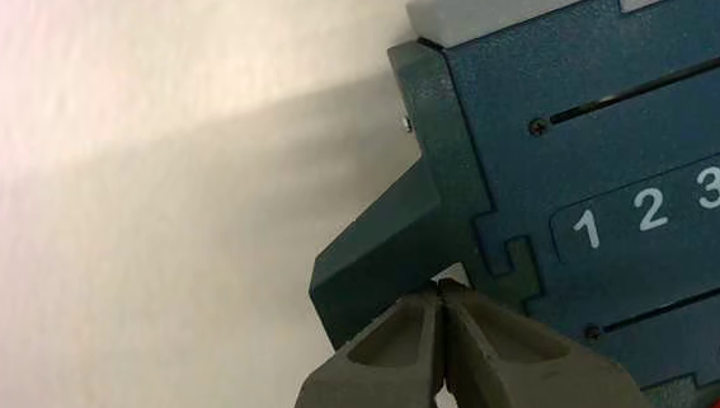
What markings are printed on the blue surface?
White numerals, including 1, 2 and 3
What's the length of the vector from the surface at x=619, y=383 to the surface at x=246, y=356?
My estimate is 16.0 cm.
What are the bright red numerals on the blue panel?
The numerals are white, not red.
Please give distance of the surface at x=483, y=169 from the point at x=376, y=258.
My estimate is 3.2 cm.
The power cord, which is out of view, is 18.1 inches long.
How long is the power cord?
The power cord is 18.1 inches long.
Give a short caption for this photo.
Gripper beside a numbered blue device
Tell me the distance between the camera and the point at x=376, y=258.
13.0 cm, roughly.
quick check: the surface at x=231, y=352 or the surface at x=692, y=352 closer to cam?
The surface at x=692, y=352 sits closer.
